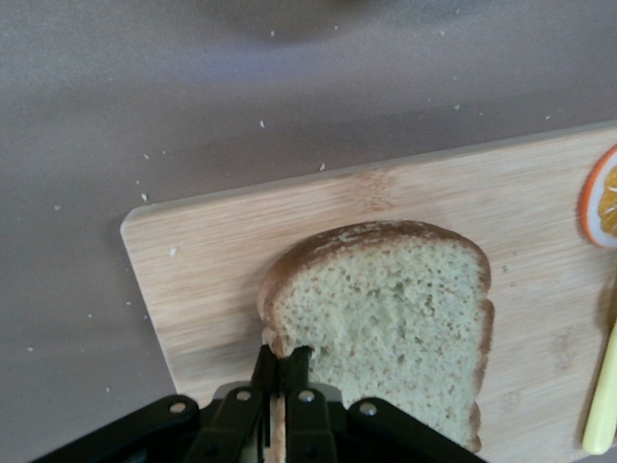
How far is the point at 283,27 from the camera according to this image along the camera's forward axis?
13.7 cm

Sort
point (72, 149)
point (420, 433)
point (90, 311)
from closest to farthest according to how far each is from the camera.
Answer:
point (420, 433) < point (72, 149) < point (90, 311)

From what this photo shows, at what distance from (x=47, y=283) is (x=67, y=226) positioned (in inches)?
1.04

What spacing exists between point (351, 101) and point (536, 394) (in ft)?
0.69

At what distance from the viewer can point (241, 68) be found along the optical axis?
138 millimetres

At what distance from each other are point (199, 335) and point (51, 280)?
0.206 ft

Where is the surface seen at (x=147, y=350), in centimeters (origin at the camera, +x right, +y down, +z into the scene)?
(-7.5, 5.4, 17.0)

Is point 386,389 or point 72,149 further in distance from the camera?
point 386,389

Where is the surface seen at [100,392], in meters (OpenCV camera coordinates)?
(-0.098, 0.074, 0.172)

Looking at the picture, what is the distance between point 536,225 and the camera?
17.9cm

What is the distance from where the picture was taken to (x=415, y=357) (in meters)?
0.17

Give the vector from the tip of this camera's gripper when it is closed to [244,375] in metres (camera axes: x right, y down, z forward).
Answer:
(-0.020, 0.005, 0.006)

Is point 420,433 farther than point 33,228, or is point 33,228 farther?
point 33,228

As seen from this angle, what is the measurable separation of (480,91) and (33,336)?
21.9cm

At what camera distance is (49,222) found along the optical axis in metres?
0.14

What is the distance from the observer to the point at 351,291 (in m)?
0.15

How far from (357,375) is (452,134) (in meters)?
0.12

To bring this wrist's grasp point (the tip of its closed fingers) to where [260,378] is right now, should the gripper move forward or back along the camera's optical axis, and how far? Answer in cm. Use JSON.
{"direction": "back", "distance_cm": 3.3}

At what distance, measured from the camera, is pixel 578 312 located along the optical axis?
0.683ft

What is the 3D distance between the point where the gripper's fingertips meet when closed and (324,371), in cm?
1.8

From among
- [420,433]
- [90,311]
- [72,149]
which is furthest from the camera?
[90,311]

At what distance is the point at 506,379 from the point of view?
8.45 inches

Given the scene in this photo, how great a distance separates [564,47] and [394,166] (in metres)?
0.10

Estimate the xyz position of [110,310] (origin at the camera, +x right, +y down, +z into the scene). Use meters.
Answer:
(-0.086, 0.033, 0.159)

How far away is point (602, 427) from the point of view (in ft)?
0.81

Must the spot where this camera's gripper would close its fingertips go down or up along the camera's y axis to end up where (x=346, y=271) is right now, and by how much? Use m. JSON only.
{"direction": "up", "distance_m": 0.045}
